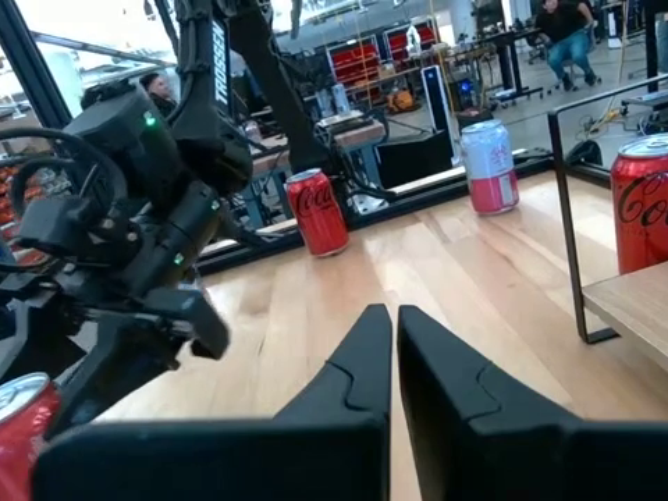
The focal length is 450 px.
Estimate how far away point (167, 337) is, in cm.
28.5
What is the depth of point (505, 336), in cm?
37.3
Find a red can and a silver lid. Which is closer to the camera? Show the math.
Red can: at (312, 199), depth: about 63.2 cm
Silver lid: at (3, 402), depth: about 25.6 cm
Compare the depths: 25.6 < 63.2
Closer: silver lid
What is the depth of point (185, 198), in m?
0.343
